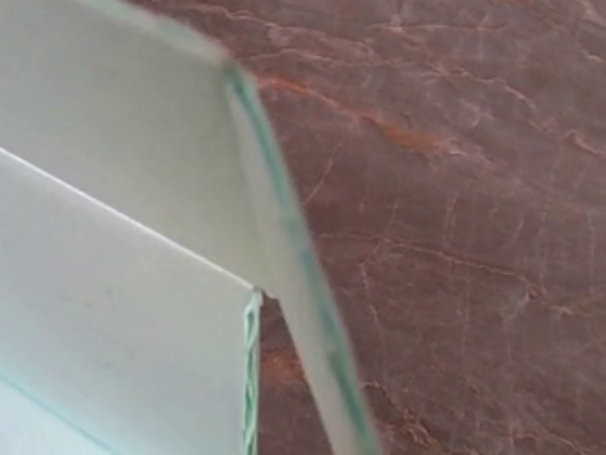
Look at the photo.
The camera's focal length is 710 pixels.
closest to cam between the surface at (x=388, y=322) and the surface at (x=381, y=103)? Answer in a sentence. Between the surface at (x=381, y=103) and the surface at (x=388, y=322), the nearer to the camera turns out to be the surface at (x=388, y=322).
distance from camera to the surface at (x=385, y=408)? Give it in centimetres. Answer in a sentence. The camera is separated from the surface at (x=385, y=408) by 21.5cm.
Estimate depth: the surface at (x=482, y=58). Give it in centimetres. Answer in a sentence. The surface at (x=482, y=58) is at a depth of 28.8cm.
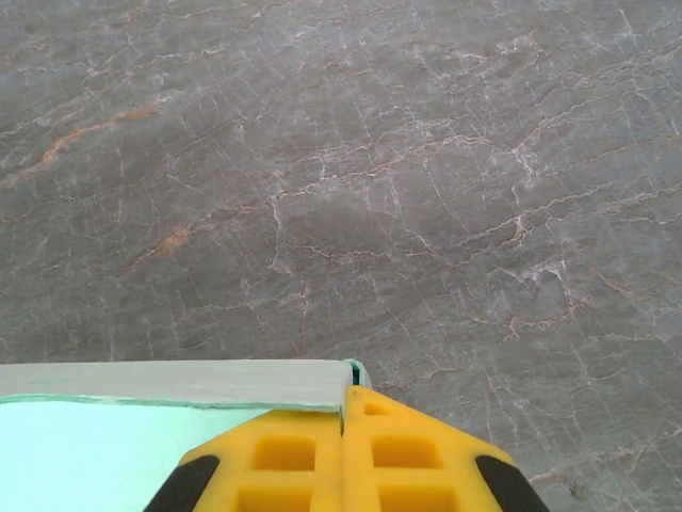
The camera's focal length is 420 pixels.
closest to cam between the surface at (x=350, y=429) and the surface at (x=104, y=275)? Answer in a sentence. Between the surface at (x=104, y=275) and the surface at (x=350, y=429), the nearer to the camera turns out to be the surface at (x=350, y=429).
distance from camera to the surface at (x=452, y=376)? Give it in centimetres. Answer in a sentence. The camera is separated from the surface at (x=452, y=376) by 20.6cm.
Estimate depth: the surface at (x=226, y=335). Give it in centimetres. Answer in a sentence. The surface at (x=226, y=335) is at a depth of 22.1cm.
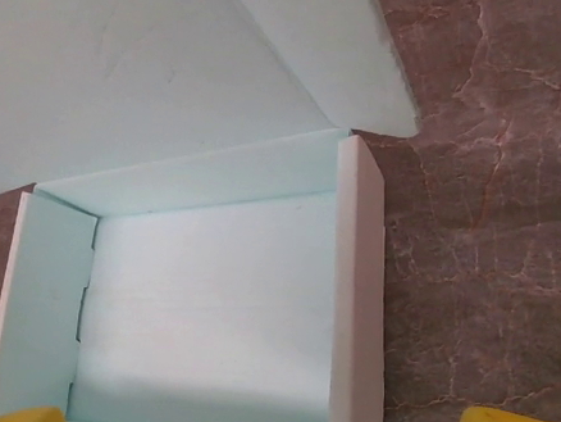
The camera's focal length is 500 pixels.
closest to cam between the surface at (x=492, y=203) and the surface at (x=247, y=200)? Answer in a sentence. Between the surface at (x=247, y=200) and the surface at (x=492, y=203), the nearer to the camera turns out to be the surface at (x=492, y=203).
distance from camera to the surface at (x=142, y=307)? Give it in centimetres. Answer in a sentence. The camera is separated from the surface at (x=142, y=307) by 22.2cm.
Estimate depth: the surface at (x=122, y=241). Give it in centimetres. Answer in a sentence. The surface at (x=122, y=241) is at a depth of 23.9cm.
